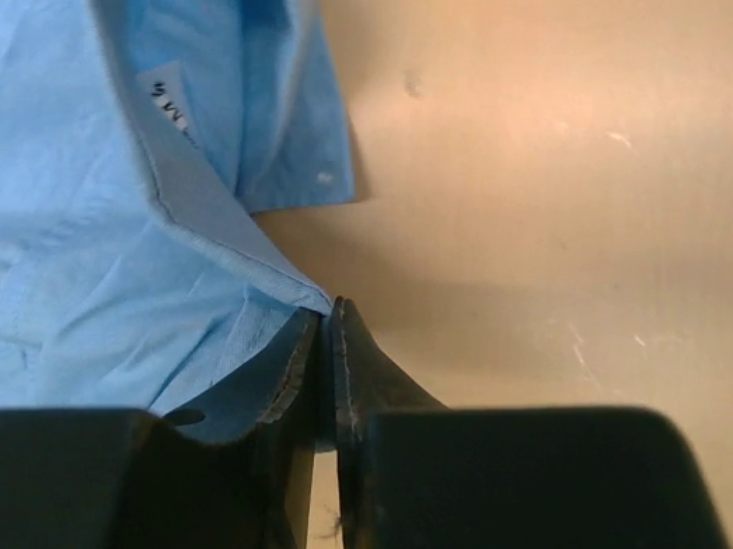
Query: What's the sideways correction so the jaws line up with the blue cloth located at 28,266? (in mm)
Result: left: 104
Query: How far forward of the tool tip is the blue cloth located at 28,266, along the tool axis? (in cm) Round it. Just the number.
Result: 3
